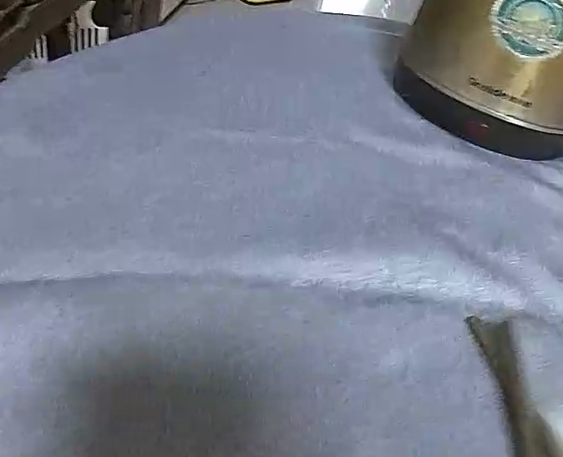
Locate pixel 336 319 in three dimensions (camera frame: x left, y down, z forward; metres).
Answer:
(-0.022, 0.037, 0.205)

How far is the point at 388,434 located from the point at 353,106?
23.0 centimetres

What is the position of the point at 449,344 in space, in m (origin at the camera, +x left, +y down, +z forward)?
(-0.070, 0.047, 0.201)

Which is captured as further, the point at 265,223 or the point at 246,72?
the point at 246,72

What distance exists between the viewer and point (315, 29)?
0.443 metres

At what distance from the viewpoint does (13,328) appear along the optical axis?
0.190 meters

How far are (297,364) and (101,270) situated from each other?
9.6 centimetres

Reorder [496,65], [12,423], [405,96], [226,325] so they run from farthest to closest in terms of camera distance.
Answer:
[405,96]
[496,65]
[226,325]
[12,423]

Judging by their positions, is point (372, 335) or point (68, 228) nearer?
point (372, 335)

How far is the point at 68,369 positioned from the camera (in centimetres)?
17.9

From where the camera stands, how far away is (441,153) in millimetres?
309

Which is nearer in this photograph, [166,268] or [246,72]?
[166,268]

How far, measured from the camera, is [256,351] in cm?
19.1

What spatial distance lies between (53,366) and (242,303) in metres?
0.081

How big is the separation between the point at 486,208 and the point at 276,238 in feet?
0.399

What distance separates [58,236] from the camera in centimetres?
22.8

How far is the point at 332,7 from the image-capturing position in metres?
2.285

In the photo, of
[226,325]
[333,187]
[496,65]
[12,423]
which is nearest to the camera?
[12,423]

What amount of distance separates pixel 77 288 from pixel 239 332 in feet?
0.244

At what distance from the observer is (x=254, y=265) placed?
0.730 feet

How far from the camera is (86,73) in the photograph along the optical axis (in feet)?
1.150

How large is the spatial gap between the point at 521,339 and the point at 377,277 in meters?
0.071

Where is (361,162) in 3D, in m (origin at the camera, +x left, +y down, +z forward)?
(-0.043, -0.038, 0.289)
